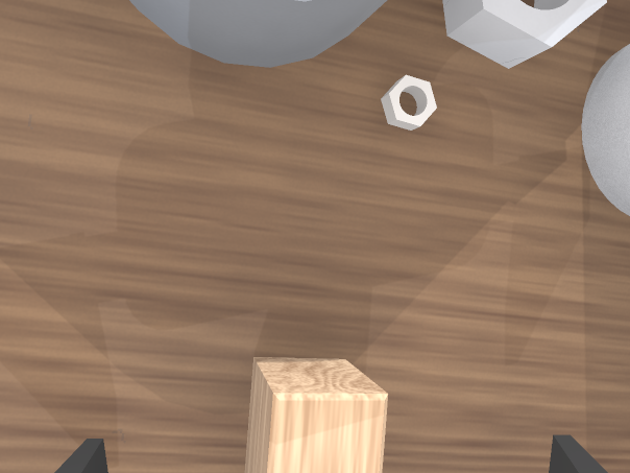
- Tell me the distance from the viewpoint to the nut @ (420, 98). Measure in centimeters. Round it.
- 16 centimeters
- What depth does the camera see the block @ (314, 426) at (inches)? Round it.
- 5 inches
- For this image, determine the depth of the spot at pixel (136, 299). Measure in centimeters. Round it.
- 14 centimeters
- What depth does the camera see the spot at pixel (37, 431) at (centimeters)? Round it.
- 14 centimeters
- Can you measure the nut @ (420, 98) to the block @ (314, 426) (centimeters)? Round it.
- 9 centimeters
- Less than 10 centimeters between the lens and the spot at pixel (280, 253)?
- No
